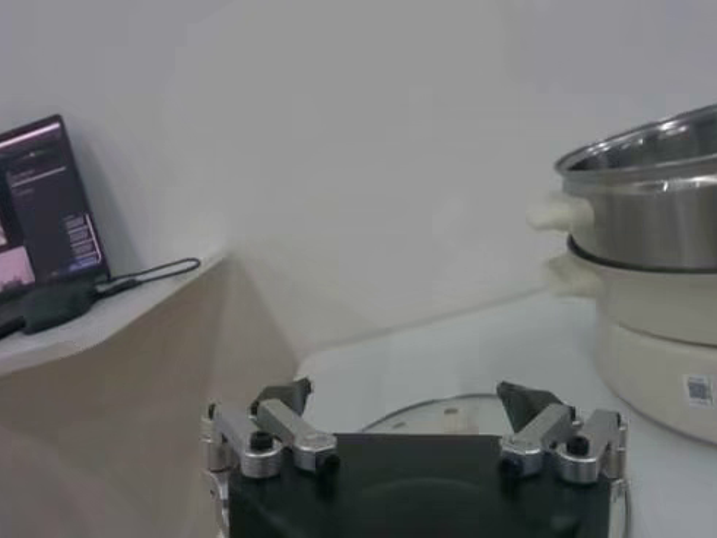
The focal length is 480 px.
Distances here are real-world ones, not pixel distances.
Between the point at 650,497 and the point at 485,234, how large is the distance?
43.0cm

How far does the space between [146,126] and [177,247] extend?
0.607ft

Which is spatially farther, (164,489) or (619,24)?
(164,489)

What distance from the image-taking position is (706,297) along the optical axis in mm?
303

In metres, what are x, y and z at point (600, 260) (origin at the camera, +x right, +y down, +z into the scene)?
(0.194, -0.006, 0.371)

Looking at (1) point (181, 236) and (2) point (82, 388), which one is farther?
(2) point (82, 388)

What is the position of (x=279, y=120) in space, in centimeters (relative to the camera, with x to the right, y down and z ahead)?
(-11.2, -21.3, 70.0)

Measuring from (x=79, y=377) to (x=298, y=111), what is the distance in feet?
1.951

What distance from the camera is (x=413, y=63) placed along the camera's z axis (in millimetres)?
654

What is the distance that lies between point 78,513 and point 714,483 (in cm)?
104.4

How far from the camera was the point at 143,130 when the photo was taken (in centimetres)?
73.2

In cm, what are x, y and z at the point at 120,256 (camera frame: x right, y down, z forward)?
(-37.9, -2.0, 78.9)

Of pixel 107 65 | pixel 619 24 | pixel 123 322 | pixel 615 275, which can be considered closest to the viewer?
pixel 615 275

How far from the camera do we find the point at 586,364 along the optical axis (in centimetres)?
49.9

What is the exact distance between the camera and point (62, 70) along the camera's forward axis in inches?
28.61

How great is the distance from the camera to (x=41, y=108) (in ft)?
2.448

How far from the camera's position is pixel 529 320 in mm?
632

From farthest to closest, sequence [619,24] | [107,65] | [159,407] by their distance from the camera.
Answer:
[159,407]
[107,65]
[619,24]

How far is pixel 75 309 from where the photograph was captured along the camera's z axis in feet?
1.740

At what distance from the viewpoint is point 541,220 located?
1.252ft

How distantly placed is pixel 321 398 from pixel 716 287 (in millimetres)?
459

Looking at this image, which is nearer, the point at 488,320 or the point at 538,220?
the point at 538,220

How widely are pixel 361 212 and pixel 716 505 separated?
53.4cm
